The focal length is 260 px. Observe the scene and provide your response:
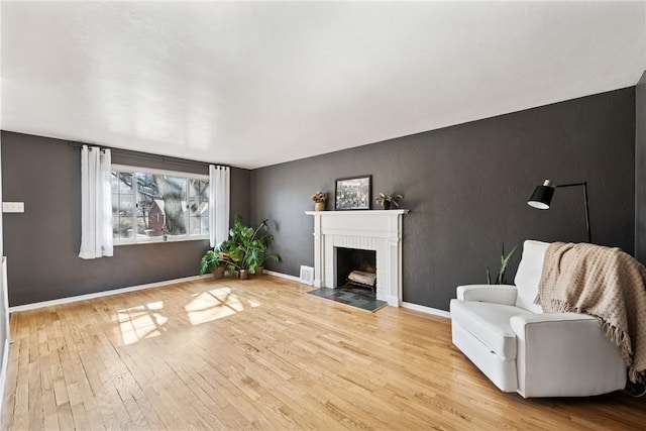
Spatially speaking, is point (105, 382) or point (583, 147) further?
point (583, 147)

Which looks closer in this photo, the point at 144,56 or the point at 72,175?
the point at 144,56

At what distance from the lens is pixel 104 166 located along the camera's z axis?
3824 mm

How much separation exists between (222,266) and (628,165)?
221 inches

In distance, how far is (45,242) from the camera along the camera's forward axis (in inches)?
137

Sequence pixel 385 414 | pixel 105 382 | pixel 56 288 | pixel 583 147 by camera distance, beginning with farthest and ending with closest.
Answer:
pixel 56 288 → pixel 583 147 → pixel 105 382 → pixel 385 414

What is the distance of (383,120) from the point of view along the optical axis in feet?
9.61

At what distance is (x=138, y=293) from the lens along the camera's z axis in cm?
407

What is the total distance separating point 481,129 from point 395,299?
231 centimetres

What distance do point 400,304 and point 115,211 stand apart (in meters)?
4.56

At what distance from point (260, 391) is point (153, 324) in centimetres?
182

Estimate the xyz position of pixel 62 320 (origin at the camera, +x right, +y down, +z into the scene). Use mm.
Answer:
(-3008, 1210, 3010)

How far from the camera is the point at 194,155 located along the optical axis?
4.55 meters

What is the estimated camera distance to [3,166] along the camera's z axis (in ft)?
10.5

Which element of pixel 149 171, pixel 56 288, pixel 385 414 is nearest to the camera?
pixel 385 414

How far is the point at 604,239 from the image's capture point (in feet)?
7.58

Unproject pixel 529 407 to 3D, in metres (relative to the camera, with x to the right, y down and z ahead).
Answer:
(1.32, 1.23, 1.67)

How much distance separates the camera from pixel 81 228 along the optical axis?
3730mm

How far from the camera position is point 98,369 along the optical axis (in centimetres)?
205

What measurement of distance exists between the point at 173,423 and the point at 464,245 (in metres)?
3.06

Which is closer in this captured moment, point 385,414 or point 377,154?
point 385,414

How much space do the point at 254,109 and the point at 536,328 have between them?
2858 millimetres

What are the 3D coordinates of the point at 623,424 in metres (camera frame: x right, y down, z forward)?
(1.76, 1.22, 1.53)
